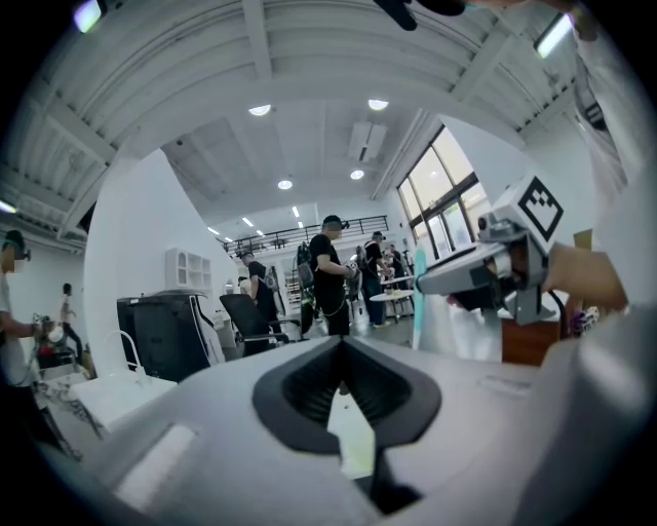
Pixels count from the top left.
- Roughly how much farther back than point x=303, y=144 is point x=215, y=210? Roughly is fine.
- Roughly 4 ft
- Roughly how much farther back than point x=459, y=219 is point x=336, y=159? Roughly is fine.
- Roughly 5 ft
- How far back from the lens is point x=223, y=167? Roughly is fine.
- Roughly 14 ft
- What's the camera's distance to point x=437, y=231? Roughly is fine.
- Roughly 14 ft
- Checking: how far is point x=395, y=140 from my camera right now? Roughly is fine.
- Roughly 13 ft
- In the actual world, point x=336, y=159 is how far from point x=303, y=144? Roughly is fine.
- Roughly 4 ft
